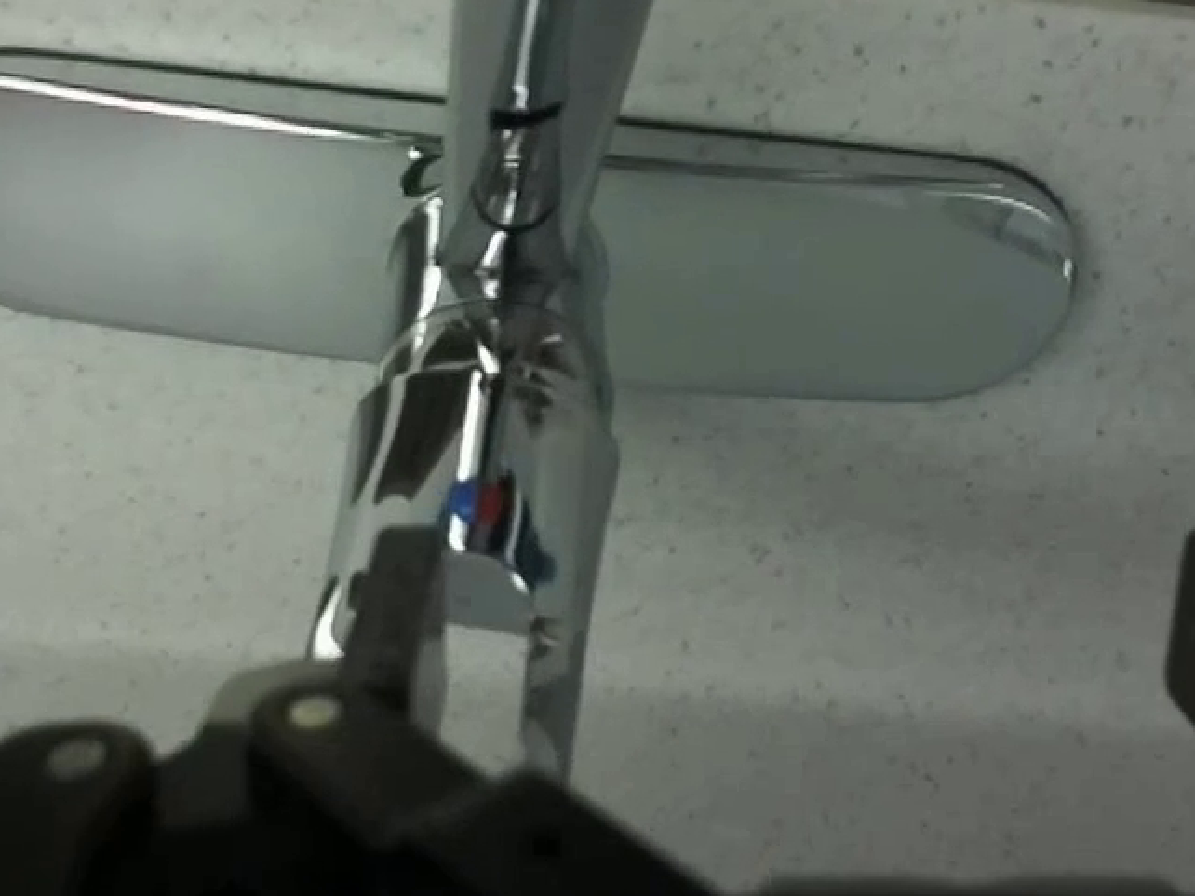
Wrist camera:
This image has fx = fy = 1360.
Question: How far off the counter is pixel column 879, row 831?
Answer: It's 1.6 in up.

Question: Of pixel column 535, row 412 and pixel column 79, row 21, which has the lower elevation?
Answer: Pixel column 79, row 21 is lower.

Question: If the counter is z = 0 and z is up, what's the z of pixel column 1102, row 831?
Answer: It's 1.5 in up.

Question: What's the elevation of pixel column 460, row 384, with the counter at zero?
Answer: It's 3.1 in up.

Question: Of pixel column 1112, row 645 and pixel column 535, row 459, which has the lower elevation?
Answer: It's pixel column 1112, row 645.

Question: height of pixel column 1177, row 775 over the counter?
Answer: It's 0.7 in up.

